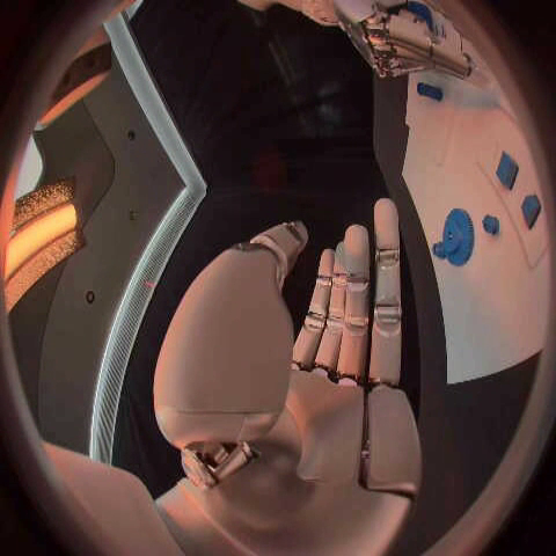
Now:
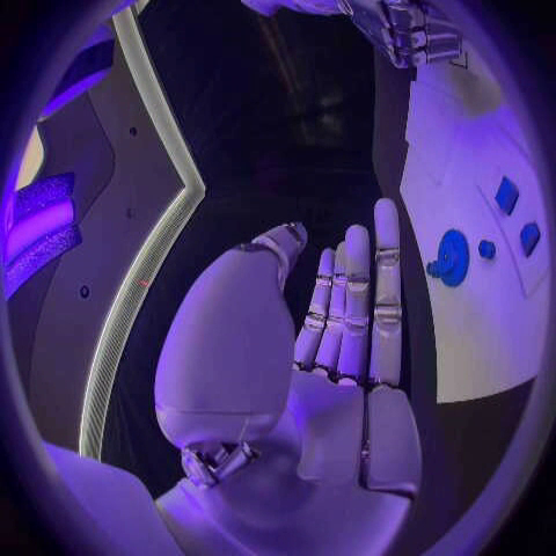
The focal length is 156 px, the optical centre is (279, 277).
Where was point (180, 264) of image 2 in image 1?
[184, 264]
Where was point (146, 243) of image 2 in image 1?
[149, 245]
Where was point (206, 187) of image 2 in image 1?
[207, 185]
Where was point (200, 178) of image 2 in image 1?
[201, 177]
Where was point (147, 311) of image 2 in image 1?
[153, 312]
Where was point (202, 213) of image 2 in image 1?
[204, 212]
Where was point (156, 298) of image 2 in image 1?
[162, 298]
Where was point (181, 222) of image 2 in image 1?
[183, 222]
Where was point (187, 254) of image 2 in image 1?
[190, 253]
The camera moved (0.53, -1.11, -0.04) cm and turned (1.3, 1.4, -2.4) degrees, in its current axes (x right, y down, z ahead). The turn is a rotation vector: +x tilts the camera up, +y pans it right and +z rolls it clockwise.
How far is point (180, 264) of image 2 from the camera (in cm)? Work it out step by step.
Same point in image 1: (184, 264)
Lens distortion: too large to triangulate
Estimated depth ≈ 106.3 cm
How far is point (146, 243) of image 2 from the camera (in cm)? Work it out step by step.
Same point in image 1: (149, 245)
Lens distortion: too large to triangulate
Estimated depth ≈ 101.6 cm
